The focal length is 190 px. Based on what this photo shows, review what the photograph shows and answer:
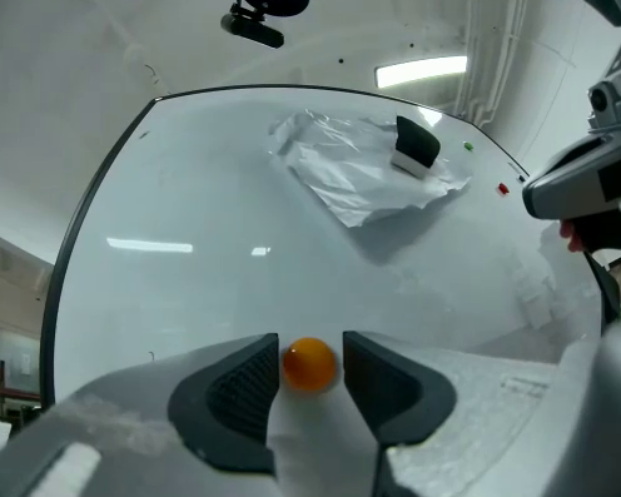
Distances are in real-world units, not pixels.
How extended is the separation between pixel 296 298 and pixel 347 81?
2.848m

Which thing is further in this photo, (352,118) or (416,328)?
(352,118)

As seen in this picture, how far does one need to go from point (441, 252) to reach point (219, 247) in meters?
0.201

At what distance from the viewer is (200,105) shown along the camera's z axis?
0.272 m

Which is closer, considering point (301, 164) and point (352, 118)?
point (301, 164)

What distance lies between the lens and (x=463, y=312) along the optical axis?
137 mm

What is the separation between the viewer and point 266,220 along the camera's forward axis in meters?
0.154

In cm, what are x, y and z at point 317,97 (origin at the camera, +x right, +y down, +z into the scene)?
(1.8, -34.1, 35.2)

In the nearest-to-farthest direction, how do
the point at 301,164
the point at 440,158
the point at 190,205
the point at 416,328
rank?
the point at 416,328
the point at 190,205
the point at 301,164
the point at 440,158

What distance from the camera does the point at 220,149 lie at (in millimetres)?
199

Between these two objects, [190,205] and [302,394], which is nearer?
[302,394]

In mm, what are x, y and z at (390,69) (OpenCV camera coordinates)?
(729, -1590, 1210)

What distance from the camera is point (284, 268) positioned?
0.444 ft

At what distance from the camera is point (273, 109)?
282 millimetres

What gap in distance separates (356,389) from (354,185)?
0.170 m

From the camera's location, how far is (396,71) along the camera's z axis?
1234 mm

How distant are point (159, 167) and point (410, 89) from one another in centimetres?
313.8

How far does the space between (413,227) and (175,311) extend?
0.214 m

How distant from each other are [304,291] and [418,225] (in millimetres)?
136

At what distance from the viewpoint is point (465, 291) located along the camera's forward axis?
148 millimetres

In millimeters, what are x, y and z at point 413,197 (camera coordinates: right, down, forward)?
(110, -53, 183)

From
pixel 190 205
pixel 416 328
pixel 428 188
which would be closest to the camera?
pixel 416 328

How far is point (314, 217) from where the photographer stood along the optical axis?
163 millimetres
